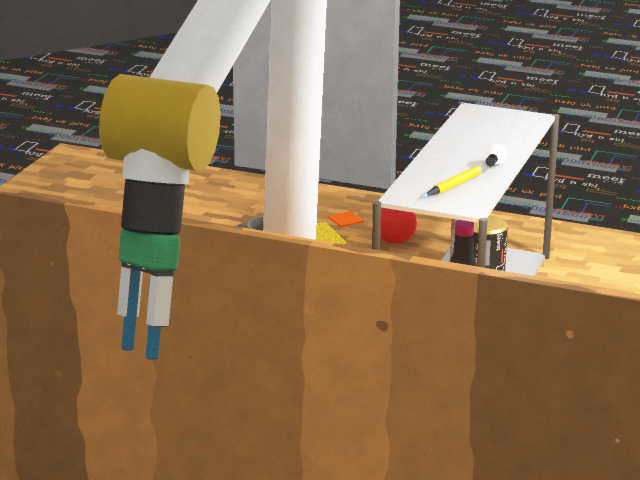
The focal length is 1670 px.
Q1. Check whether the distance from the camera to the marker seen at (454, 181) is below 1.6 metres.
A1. no

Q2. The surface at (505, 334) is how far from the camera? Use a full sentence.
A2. The estimated depth of the surface at (505, 334) from the camera is 2.20 metres.

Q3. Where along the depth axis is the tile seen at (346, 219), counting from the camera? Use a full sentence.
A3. The camera sees the tile seen at (346, 219) at a depth of 3.22 metres.

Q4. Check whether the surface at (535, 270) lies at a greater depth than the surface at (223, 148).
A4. no

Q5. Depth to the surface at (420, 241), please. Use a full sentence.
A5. The distance between the lens and the surface at (420, 241) is 3.14 metres.

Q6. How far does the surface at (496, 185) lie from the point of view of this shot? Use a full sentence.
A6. The surface at (496, 185) has a depth from the camera of 2.67 metres.

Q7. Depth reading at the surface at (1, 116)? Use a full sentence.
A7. The distance from the camera to the surface at (1, 116) comes out to 5.55 metres.

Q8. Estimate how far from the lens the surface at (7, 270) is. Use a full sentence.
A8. In camera coordinates, the surface at (7, 270) has a depth of 2.45 metres.

